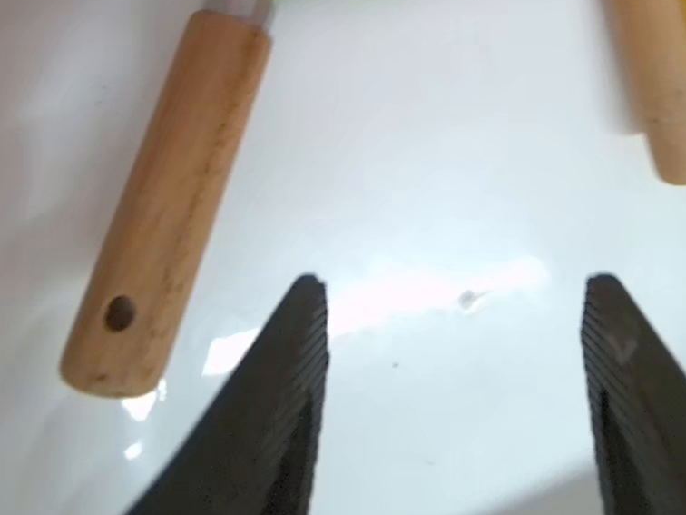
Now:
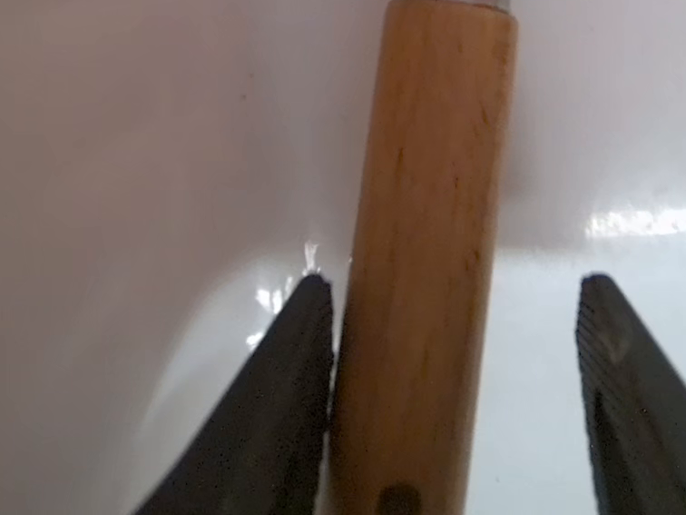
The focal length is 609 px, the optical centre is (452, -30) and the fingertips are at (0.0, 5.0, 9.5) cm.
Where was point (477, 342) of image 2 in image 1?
[205, 221]
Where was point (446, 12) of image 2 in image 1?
[224, 20]
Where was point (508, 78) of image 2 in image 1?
[256, 69]
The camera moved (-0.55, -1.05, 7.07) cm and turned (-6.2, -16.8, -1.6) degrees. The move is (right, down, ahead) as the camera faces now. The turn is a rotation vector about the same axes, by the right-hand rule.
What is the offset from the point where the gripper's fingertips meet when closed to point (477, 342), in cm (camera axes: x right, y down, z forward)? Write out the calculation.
Same point in image 1: (205, 221)
Lens distortion: small
Without the rotation = (205, 221) rotated by (6.2, 16.8, 1.6) degrees = (396, 128)
Parallax in y = 128 - 342 = -214 px
Pixels from centre = 128 - (-30) = 158 px
Depth = (focal length * move down - pixels from centre * move ahead) / parallax = (609 * (-1.05) - 158 * 7.07) / (-214) = (-639.45 - 1117.06) / (-214) = -1756.51 / (-214) = 8.2 cm
Right of the camera: about 0.3 cm
Down from the camera: about 4.7 cm
From the fingertips = (right, down, depth) - fingertips = (0.3, 4.7, 8.2) - (0.0, 5.0, 9.5) = (0.3, -0.3, -1.3) cm
If I closed now, would that point be between the fingertips? yes
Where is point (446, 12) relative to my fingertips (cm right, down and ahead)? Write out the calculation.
Same point in image 1: (224, 20)
Lens distortion: small
Without the rotation = (224, 20) rotated by (6.2, 16.8, 1.6) degrees = (412, -51)
Parallax in y = -51 - 12 = -63 px
Pixels from centre = -51 - (-30) = -21 px
Depth = (focal length * move down - pixels from centre * move ahead) / parallax = (609 * (-1.05) - (-21) * 7.07) / (-63) = (-639.45 - (-148.47)) / (-63) = -490.98 / (-63) = 7.8 cm
Right of the camera = (x - centre x) * depth / focal length = (446 - 452) * 7.8 / 609 = -0.1 cm
Down from the camera = (y - centre y) * depth / focal length = (12 - (-30)) * 7.8 / 609 = 0.5 cm
From the fingertips = (right, down, depth) - fingertips = (-0.1, 0.5, 7.8) - (0.0, 5.0, 9.5) = (-0.1, -4.5, -1.7) cm
If I closed now, would that point be between the fingertips? no
